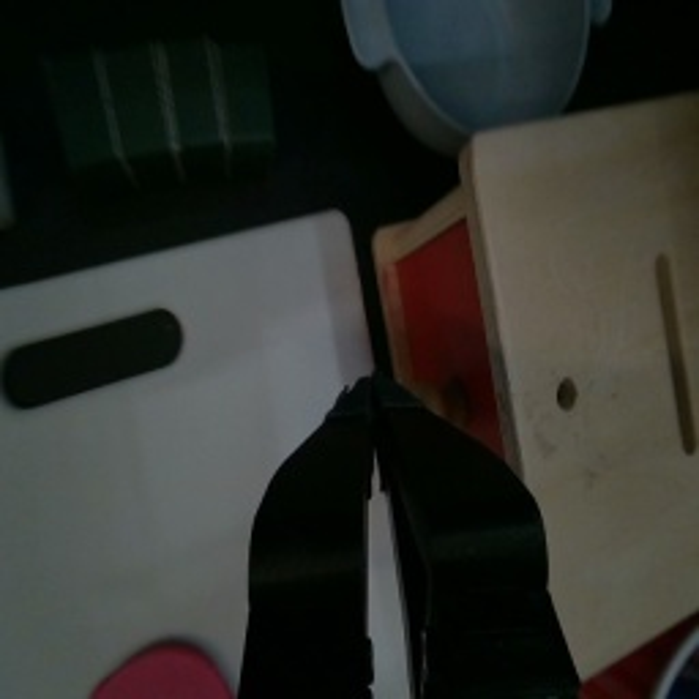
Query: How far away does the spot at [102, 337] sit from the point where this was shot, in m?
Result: About 0.196 meters
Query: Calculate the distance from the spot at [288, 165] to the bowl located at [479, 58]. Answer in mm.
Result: About 125 millimeters
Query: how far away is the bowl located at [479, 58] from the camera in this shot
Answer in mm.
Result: About 249 millimeters
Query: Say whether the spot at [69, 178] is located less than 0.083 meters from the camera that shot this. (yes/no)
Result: No
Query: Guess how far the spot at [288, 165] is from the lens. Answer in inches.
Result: About 8.7 inches
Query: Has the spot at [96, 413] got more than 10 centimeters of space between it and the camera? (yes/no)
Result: Yes
